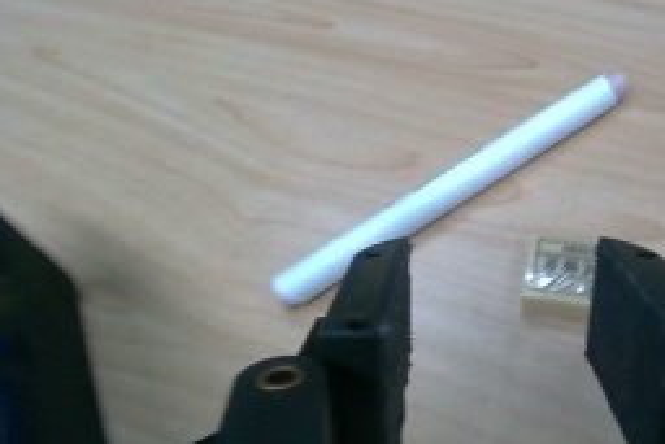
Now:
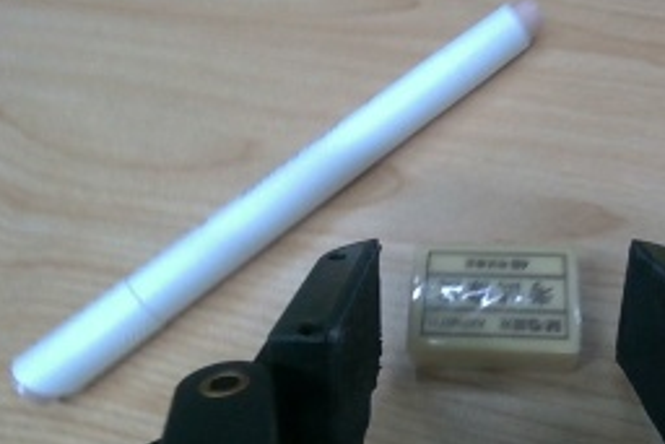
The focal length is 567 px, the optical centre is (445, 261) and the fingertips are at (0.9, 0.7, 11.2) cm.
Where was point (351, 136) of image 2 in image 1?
[483, 160]
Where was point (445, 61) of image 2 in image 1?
[555, 112]
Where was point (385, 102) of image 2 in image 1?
[510, 139]
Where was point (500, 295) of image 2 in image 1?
[582, 270]
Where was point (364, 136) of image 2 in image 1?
[493, 161]
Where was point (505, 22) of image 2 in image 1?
[601, 87]
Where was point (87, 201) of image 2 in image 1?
[301, 183]
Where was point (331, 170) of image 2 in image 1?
[468, 182]
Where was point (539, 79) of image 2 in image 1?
[621, 128]
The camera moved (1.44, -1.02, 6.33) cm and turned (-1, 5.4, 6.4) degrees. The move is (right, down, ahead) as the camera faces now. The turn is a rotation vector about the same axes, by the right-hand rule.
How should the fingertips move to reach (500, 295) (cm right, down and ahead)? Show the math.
In image 1: (582, 270)
Lens distortion: small
Corrected for the turn = (582, 270) rotated by (1, -5.4, -6.4) degrees = (526, 248)
Shift in y = 248 - 295 = -47 px
Pixels from centre = 248 - 261 = -13 px
Depth = (focal length * move down - pixels from centre * move ahead) / shift = (567 * (-1.02) - (-13) * 6.33) / (-47) = (-578.34 - (-82.29)) / (-47) = -496.05 / (-47) = 10.6 cm
Right of the camera = (x - centre x) * depth / focal length = (500 - 445) * 10.6 / 567 = 1.0 cm
Down from the camera = (y - centre y) * depth / focal length = (295 - 261) * 10.6 / 567 = 0.6 cm
Offset = (right, down, depth) - fingertips = (1.0, 0.6, 10.6) - (0.9, 0.7, 11.2) = (0.1, -0.1, -0.6) cm
Would closing now pinch that exact spot? yes
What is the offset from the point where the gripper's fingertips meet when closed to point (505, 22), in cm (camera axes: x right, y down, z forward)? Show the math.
In image 1: (601, 87)
Lens distortion: small
Corrected for the turn = (601, 87) rotated by (1, -5.4, -6.4) degrees = (525, 66)
Shift in y = 66 - 22 = 44 px
Pixels from centre = 66 - 261 = -195 px
Depth = (focal length * move down - pixels from centre * move ahead) / shift = (567 * (-1.02) - (-195) * 6.33) / 44 = (-578.34 - (-1234.35)) / 44 = 656.01 / 44 = 14.9 cm
Right of the camera = (x - centre x) * depth / focal length = (505 - 445) * 14.9 / 567 = 1.6 cm
Down from the camera = (y - centre y) * depth / focal length = (22 - 261) * 14.9 / 567 = -6.3 cm
Offset = (right, down, depth) - fingertips = (1.6, -6.3, 14.9) - (0.9, 0.7, 11.2) = (0.7, -7.0, 3.7) cm
Would closing now pinch that exact spot? no
